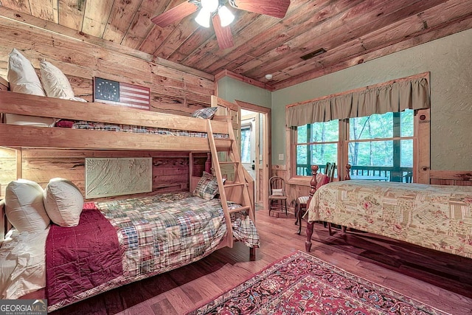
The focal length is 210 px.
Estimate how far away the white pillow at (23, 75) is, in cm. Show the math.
Opposite edges: (13, 48), (30, 94)
Actual size ≈ 36.4 cm
Size in the image = √((30 - 13)² + (94 - 48)²) = 49 px
Depth = focal length · actual size / size in the image = 210 · 36.4 / 49 = 156.0 cm
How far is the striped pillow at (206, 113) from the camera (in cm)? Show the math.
Opposite edges: (192, 113), (216, 112)
Actual size ≈ 27.1 cm
Size in the image = √((216 - 192)² + (113 - 112)²) = 24 px
Depth = focal length · actual size / size in the image = 210 · 27.1 / 24 = 237.1 cm
